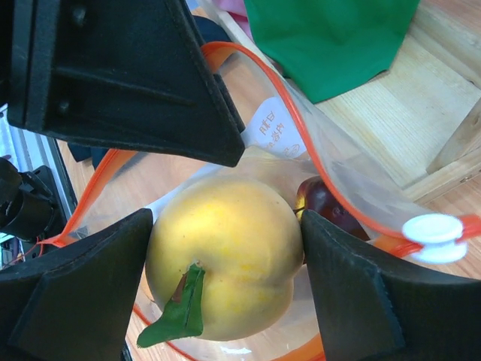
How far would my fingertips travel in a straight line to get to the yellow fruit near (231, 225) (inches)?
1.2
